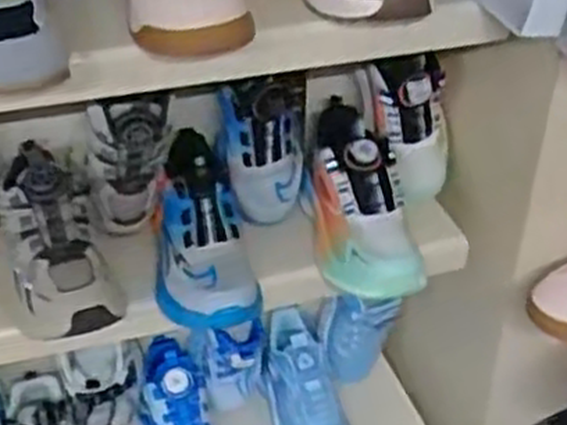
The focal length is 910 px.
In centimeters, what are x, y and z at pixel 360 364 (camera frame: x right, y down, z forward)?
(10.5, 20.8, 123.5)

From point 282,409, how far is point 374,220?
1.102 ft

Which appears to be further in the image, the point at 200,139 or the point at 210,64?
the point at 200,139

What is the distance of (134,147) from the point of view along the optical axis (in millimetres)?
899

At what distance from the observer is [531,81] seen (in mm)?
1279

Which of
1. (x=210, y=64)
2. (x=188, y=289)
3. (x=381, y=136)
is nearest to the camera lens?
(x=210, y=64)

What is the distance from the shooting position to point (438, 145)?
0.985m

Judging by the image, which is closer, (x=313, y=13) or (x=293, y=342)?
(x=313, y=13)

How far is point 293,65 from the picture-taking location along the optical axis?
788mm

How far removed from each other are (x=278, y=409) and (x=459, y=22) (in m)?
0.547

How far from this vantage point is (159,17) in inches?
29.01

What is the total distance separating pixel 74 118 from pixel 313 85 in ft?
0.876

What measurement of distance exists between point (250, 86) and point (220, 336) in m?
0.365

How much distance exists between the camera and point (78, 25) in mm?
789

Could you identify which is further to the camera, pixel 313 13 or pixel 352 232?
pixel 352 232

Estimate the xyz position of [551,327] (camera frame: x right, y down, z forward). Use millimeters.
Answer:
(265, 114, 900)

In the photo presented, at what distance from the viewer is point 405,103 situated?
94.0 centimetres

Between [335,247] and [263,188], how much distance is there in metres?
0.108

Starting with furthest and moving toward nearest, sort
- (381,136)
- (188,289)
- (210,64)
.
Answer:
(381,136) → (188,289) → (210,64)

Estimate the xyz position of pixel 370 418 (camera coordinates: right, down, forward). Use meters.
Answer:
(0.115, 0.274, 1.195)

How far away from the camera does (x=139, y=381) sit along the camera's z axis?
1.132 meters

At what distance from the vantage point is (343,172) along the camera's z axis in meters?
0.927

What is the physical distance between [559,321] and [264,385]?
403 millimetres
